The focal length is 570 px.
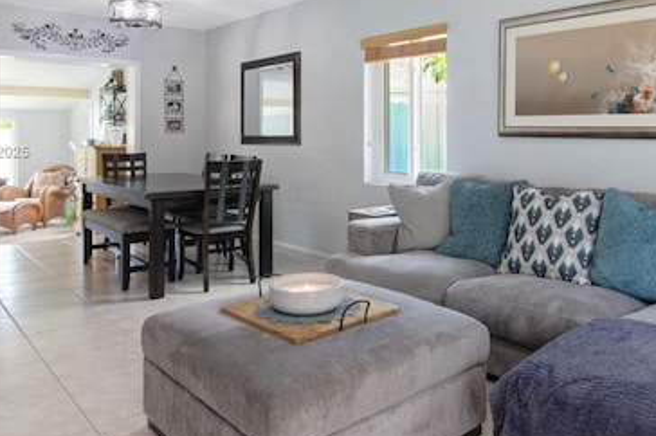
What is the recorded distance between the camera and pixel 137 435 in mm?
2339

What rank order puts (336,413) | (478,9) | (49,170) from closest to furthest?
(336,413)
(478,9)
(49,170)

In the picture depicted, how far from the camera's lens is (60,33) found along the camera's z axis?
6047 mm

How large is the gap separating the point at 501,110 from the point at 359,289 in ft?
5.78

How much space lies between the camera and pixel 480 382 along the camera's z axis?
2.15m

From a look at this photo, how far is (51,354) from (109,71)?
5798 millimetres

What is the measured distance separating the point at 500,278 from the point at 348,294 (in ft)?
2.81

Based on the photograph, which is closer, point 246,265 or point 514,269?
point 514,269

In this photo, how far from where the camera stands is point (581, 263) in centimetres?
266

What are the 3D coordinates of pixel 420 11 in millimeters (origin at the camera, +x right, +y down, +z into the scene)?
(695, -1544, 4046)

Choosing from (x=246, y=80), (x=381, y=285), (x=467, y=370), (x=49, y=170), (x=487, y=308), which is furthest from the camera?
(x=49, y=170)

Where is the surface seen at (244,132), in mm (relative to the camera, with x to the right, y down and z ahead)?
(-925, -976, 6378)

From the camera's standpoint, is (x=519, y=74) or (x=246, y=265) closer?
(x=519, y=74)

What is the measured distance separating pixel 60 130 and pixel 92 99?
1090 millimetres

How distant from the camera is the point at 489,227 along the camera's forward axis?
3.14 meters

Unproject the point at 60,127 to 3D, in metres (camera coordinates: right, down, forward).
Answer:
(-4.43, -1.56, 9.74)

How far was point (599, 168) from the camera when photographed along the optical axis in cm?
310

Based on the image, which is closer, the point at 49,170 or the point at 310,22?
the point at 310,22

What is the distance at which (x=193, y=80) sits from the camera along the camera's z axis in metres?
6.95

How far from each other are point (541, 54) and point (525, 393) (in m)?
2.29

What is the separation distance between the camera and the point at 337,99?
4.96m

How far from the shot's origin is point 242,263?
525 centimetres

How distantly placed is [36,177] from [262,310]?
24.3 ft
